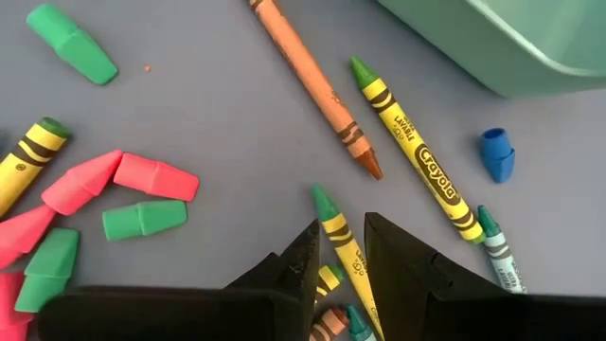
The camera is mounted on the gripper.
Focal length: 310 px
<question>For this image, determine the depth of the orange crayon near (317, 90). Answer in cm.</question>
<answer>It's roughly 11.5 cm from the lens.</answer>
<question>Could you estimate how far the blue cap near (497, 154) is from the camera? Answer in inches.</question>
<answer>Estimated at 5.1 in.</answer>
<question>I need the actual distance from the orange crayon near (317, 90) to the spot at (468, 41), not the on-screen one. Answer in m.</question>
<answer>Around 0.055 m.</answer>
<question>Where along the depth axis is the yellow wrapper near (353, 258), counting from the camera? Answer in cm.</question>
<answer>The depth is 11.7 cm.</answer>
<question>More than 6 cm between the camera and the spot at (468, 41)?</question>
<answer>yep</answer>
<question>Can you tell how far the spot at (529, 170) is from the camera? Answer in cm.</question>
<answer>14.3 cm or so.</answer>
